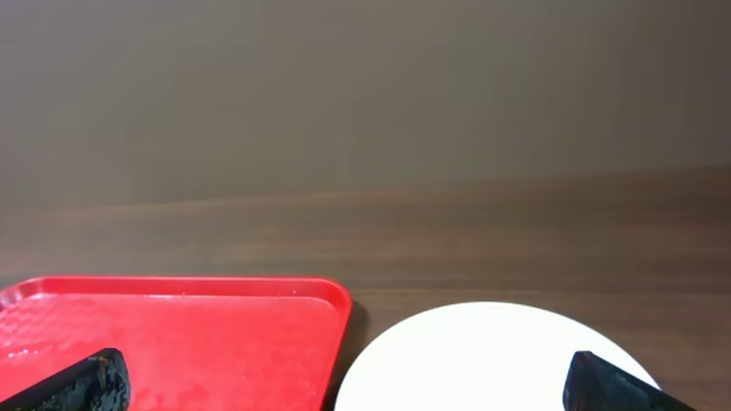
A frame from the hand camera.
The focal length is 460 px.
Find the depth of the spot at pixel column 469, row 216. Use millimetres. 526mm
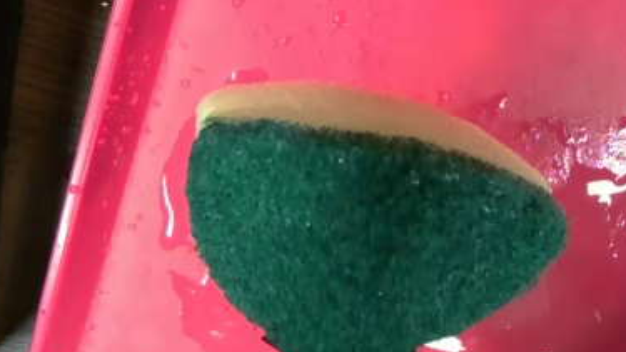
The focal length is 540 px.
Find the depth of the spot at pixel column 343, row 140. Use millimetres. 69mm
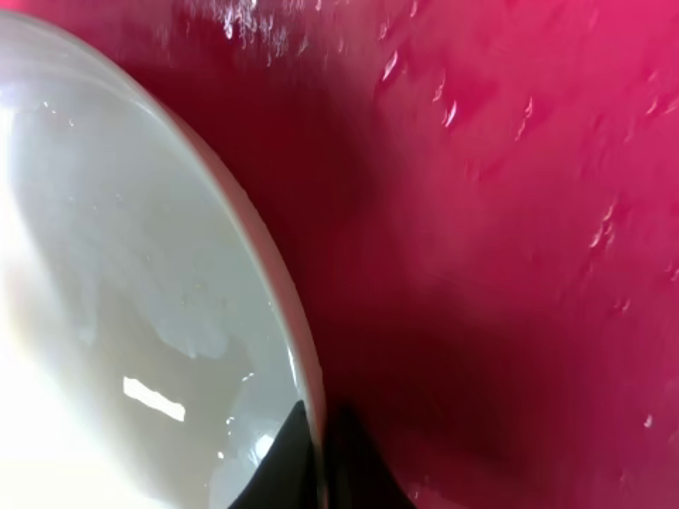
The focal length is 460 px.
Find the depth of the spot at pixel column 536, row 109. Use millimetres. 68mm
